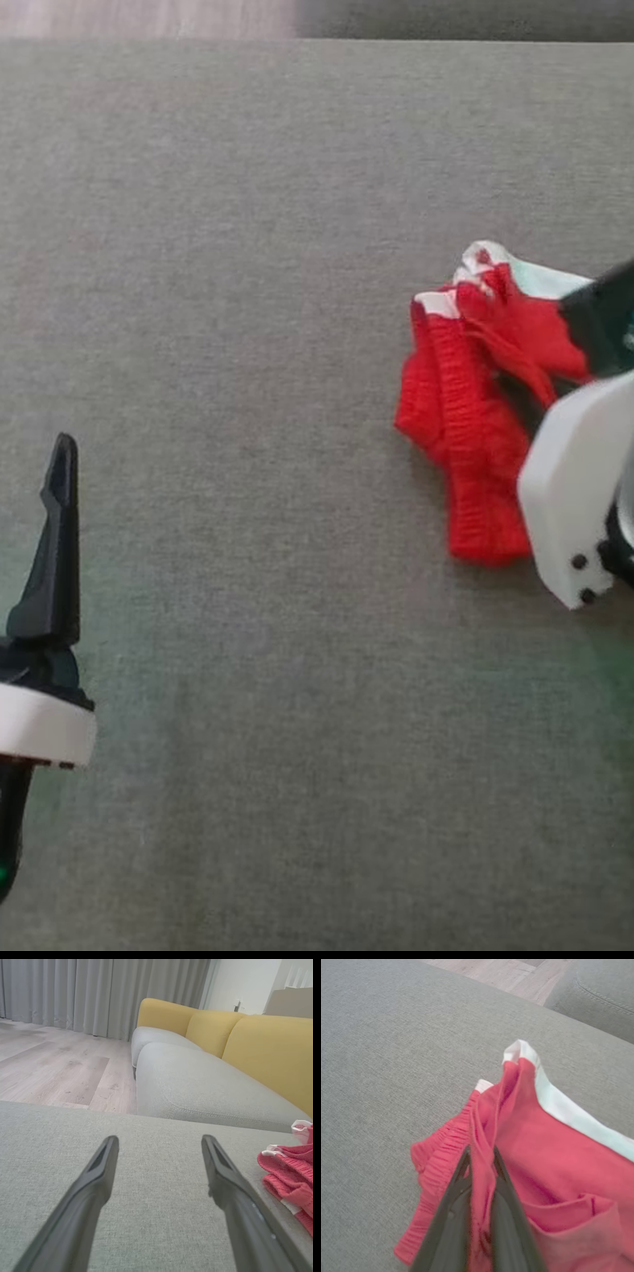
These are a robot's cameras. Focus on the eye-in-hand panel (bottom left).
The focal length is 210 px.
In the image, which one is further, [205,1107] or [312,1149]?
[205,1107]

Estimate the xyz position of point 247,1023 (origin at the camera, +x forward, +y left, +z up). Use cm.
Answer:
(137.6, -58.1, 59.1)

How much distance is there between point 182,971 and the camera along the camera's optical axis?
3187 millimetres

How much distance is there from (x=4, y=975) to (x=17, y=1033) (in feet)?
3.94

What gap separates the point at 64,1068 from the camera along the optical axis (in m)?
1.69

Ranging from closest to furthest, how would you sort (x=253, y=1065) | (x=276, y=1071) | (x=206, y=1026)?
1. (x=276, y=1071)
2. (x=253, y=1065)
3. (x=206, y=1026)

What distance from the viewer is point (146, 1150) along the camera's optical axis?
0.933 feet

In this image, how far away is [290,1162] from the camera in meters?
0.23

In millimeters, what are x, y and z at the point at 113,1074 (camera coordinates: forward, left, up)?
(1800, 361, 345)

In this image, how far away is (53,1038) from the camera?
2599 millimetres

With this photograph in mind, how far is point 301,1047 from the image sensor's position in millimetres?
887

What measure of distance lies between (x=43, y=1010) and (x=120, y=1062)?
192.9 centimetres

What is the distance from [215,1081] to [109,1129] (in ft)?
1.75

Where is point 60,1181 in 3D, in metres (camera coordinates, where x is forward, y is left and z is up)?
(0.210, 0.096, -0.066)

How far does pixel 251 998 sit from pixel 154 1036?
0.96m

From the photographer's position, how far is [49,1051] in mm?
2016

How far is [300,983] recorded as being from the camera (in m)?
1.59

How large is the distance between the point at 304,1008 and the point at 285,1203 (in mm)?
1528

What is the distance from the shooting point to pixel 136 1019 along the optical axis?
338.5 centimetres

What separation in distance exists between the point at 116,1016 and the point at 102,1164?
3654mm

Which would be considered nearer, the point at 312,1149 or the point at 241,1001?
the point at 312,1149

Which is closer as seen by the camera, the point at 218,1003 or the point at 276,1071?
the point at 276,1071

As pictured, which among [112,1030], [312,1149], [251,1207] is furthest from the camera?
[112,1030]
